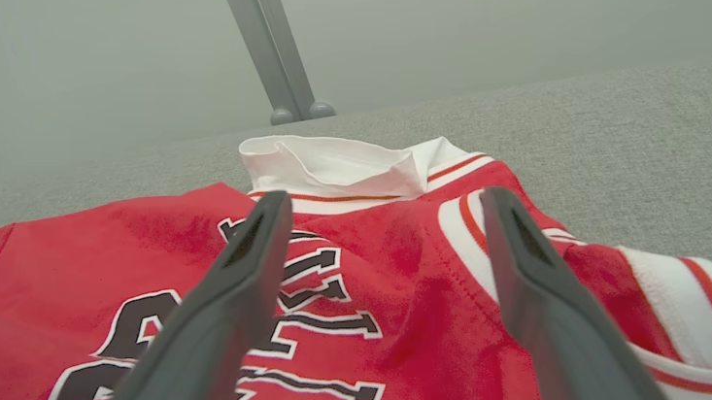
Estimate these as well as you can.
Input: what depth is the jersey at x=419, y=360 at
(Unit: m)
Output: 0.194m
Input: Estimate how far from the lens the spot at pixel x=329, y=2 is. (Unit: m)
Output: 0.641m
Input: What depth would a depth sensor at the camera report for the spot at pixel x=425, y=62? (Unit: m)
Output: 0.676m
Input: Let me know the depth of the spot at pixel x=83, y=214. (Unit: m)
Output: 0.368m
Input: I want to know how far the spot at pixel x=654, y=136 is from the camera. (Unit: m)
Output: 0.282m
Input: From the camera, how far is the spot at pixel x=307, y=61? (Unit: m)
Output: 0.705m
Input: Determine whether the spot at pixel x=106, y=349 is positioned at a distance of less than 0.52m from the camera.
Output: Yes
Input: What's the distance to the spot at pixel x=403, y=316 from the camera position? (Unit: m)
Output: 0.202m
